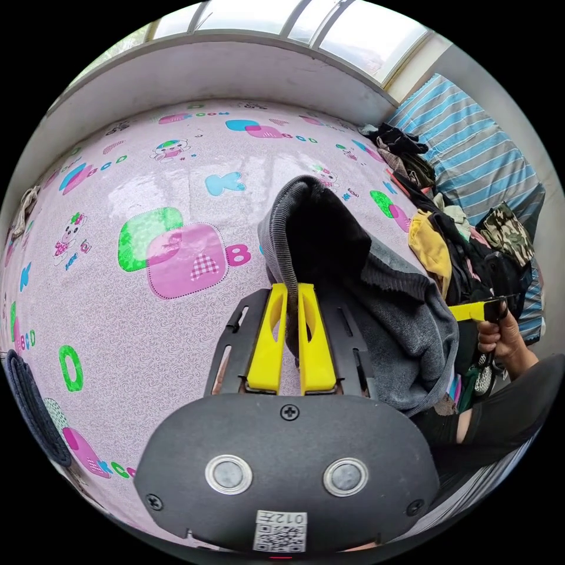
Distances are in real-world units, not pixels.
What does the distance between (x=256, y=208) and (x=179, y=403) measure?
39.6 cm

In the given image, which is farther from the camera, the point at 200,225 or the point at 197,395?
the point at 200,225

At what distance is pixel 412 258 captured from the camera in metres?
0.488

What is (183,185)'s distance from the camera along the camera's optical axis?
0.964 ft

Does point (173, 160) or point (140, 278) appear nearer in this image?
point (140, 278)

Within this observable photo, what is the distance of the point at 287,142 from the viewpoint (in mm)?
504

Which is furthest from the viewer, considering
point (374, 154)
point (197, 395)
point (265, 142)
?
point (374, 154)

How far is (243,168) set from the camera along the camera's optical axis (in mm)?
368

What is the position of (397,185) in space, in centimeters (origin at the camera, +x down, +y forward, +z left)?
(-57.7, 69.6, -64.1)

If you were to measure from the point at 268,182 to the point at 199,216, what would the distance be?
0.200 metres

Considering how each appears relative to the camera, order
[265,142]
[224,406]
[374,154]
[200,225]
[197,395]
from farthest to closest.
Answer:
1. [374,154]
2. [265,142]
3. [200,225]
4. [197,395]
5. [224,406]

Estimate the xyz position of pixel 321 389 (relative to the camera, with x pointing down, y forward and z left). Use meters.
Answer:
(0.044, 0.062, -0.016)

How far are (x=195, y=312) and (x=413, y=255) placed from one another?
2.267 feet

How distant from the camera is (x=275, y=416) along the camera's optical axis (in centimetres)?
4.6

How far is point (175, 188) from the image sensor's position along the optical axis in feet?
0.933

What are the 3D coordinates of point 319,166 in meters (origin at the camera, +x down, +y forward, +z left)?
(-0.432, 0.493, -0.127)

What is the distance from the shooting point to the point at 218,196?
0.311 m

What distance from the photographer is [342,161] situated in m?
0.574

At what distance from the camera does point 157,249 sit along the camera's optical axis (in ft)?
0.787

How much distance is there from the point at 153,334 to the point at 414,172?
55.08 inches

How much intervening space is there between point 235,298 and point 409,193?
105.1 centimetres

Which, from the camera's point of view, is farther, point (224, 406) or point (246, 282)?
point (246, 282)
